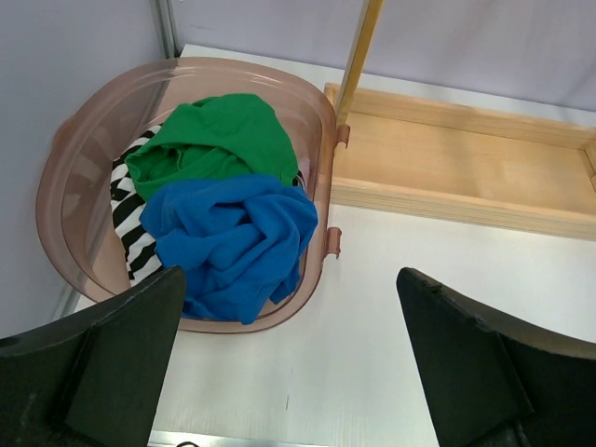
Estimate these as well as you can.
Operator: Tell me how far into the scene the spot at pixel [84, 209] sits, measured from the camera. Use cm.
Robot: 47.7
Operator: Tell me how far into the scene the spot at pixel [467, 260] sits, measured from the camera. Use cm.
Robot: 57.1
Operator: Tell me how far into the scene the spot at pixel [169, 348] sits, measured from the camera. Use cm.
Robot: 12.5
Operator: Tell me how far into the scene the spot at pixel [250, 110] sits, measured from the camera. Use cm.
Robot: 48.9
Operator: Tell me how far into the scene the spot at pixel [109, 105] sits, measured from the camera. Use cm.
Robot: 50.3
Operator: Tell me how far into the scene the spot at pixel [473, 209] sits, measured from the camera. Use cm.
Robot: 57.7
